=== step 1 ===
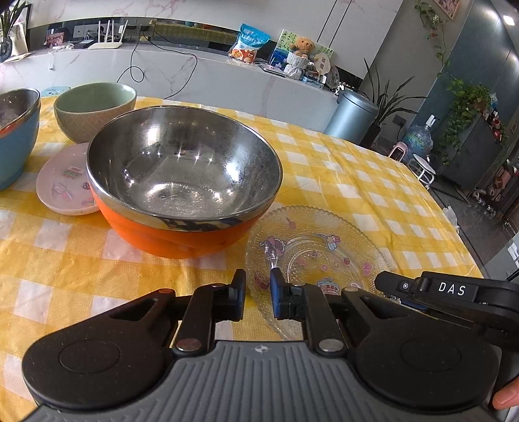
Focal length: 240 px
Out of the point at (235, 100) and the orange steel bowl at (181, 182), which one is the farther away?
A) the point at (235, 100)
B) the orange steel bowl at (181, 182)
A)
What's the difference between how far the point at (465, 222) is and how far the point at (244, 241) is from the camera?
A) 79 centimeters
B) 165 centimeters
B)
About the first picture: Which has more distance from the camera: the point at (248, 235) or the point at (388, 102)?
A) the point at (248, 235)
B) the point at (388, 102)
B)
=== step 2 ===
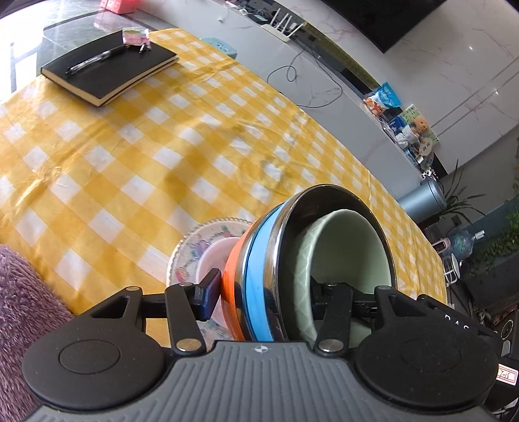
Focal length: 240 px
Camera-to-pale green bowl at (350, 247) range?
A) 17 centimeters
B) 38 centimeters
A)
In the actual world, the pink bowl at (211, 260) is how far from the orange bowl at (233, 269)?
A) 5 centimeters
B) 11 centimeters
B)
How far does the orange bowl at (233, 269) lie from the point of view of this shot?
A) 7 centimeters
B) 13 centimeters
B)
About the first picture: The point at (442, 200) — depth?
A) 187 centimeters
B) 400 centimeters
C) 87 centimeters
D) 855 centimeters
A)
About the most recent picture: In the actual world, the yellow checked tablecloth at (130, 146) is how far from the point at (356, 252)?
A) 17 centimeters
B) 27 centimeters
B)
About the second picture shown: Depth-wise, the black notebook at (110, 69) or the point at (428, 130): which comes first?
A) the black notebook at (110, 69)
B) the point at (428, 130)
A)
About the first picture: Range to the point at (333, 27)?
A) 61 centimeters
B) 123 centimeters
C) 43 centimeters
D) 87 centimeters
B)
